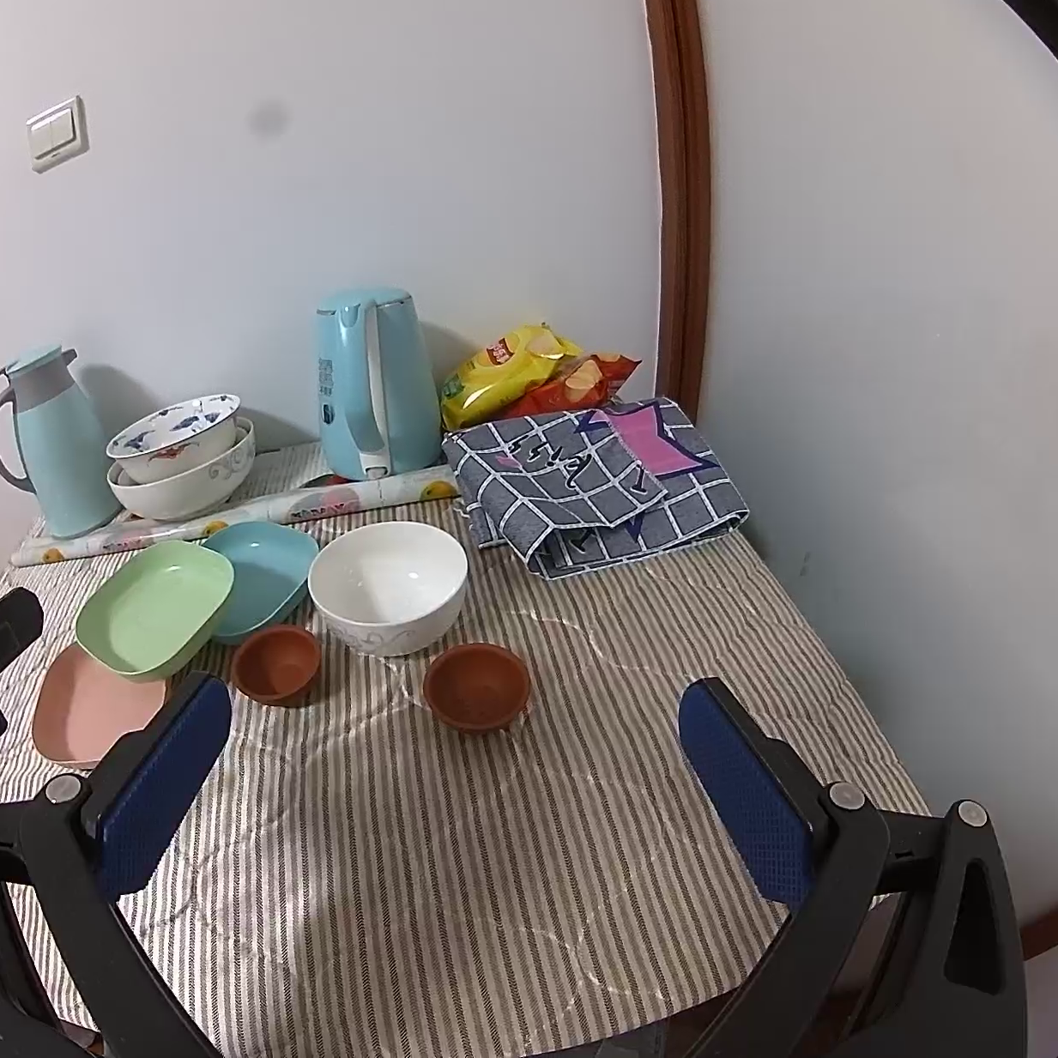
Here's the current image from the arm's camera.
Q: How long is the yellow snack bag?
A: 0.167 meters or so.
Q: Tell me the distance from the camera to the yellow snack bag.
A: Close to 0.600 meters.
Q: Tell me how far into the scene the striped cloth sits, measured from the camera.
A: 0.264 meters.
Q: For this image, determine the depth of the teal jug at (61, 444).
A: 0.515 meters, roughly.
